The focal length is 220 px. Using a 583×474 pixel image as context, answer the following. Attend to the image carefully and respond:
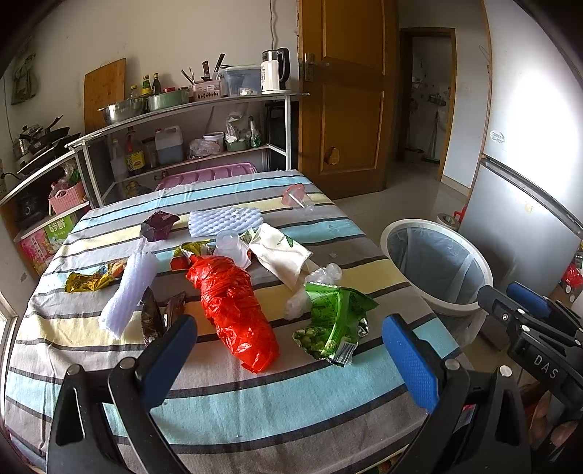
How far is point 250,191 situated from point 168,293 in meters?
0.271

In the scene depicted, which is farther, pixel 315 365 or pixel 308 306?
pixel 308 306

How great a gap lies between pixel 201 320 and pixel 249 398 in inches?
3.58

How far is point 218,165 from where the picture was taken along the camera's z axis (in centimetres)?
124.9

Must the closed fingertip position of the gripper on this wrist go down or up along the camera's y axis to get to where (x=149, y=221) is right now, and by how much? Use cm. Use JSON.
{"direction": "up", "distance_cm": 7.6}

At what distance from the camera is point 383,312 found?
206 millimetres

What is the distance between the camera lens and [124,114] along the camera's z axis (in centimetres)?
71.8

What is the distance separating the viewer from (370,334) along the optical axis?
18.6cm

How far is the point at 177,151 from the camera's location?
106.2cm

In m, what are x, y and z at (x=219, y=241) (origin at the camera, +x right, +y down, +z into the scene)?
(-0.071, -0.009, 0.226)

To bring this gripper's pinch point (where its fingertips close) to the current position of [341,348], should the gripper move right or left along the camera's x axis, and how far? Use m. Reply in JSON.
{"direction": "right", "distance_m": 0.041}

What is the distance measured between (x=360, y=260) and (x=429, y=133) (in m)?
3.707

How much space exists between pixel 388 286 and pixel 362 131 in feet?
4.612

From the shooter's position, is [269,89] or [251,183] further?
[269,89]

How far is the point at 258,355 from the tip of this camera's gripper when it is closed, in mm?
54

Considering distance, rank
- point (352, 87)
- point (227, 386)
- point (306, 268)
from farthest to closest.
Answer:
1. point (352, 87)
2. point (306, 268)
3. point (227, 386)

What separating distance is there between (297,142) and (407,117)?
7.192 feet

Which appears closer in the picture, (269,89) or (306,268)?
(306,268)

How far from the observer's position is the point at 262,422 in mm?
127

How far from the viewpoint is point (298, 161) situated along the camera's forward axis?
49.81 inches

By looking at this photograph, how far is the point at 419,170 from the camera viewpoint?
2349 millimetres

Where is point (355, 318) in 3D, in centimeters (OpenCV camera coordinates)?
(5.6, 5.6, 17.5)

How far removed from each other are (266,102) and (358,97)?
1.963 ft

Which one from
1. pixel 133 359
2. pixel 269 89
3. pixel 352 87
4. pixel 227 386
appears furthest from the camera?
pixel 352 87

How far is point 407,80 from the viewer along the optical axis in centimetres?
199.3

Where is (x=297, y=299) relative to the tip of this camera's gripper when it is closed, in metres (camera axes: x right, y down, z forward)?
(0.009, 0.007, 0.060)

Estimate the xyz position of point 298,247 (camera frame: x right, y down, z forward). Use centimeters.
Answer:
(1.1, -0.3, 23.0)
